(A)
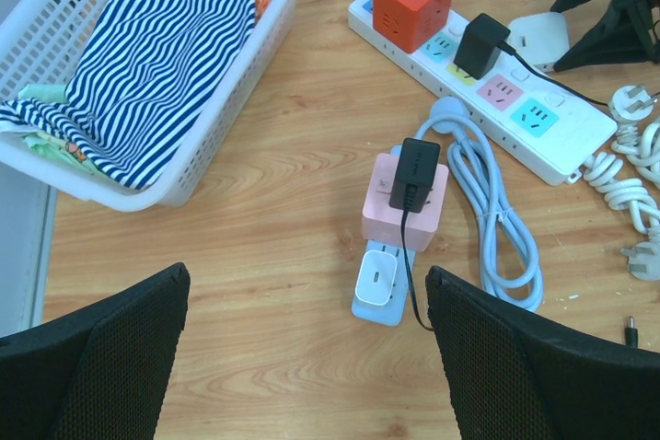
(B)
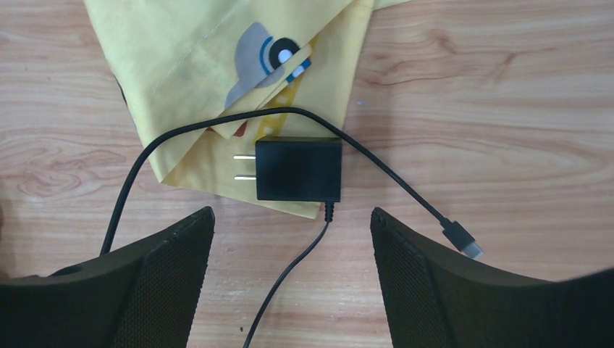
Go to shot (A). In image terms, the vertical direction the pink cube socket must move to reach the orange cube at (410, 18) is up.
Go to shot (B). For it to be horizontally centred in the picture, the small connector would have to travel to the left.
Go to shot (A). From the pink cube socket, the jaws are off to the left as seen in the photo.
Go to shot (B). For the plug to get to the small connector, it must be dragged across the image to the right.
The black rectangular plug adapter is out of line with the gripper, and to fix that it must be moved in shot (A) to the left.
